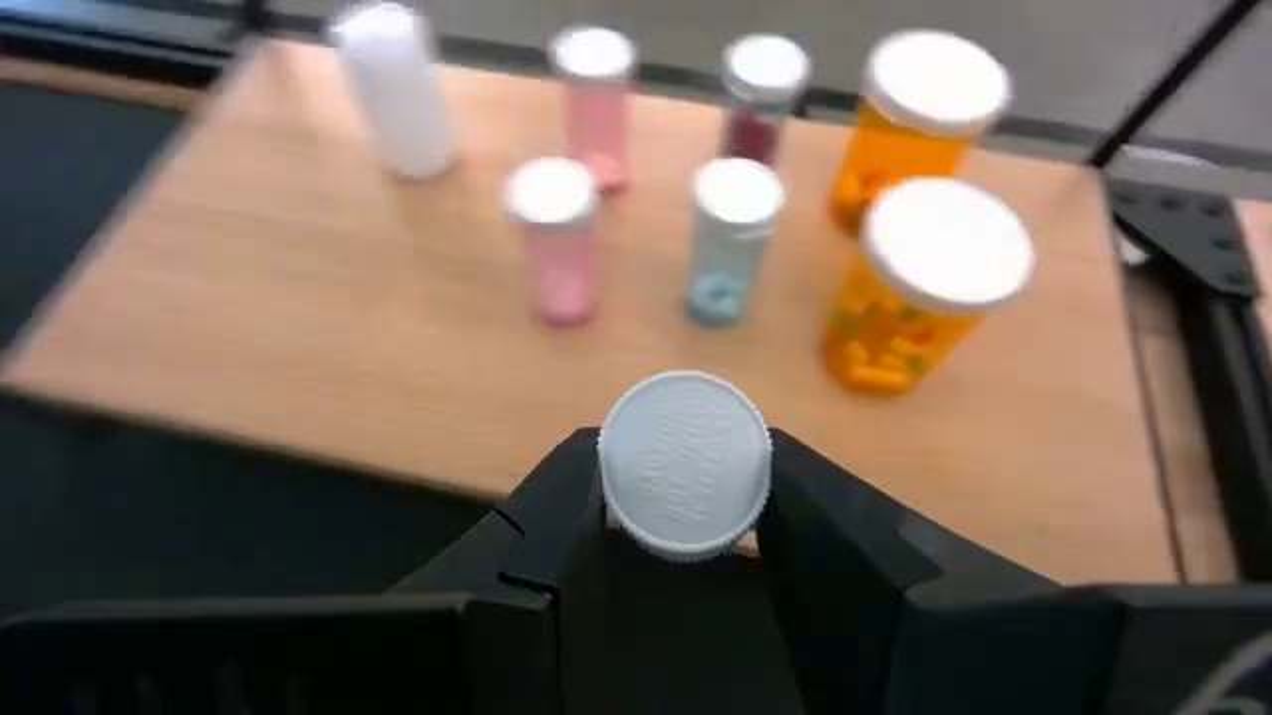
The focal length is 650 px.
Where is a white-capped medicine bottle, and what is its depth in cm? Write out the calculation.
Position in the image: (684, 461)
Opposite edges: (675, 373), (698, 560)
Apparent size = sqrt((698 - 675)**2 + (560 - 373)**2) = 188 px
Actual size ~ 2.8 cm
Distance from the camera = focal length * actual size / apparent size = 650 * 2.8 / 188 = 9.7 cm
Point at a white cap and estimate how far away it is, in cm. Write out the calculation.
Position in the image: (684, 535)
Opposite edges: (684, 372), (684, 563)
Apparent size = 563 - 372 = 191 px
Actual size ~ 2.8 cm
Distance from the camera = focal length * actual size / apparent size = 650 * 2.8 / 191 = 9.5 cm
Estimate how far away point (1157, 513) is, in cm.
20.9
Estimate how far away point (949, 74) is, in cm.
21.1
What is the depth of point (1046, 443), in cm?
22.0
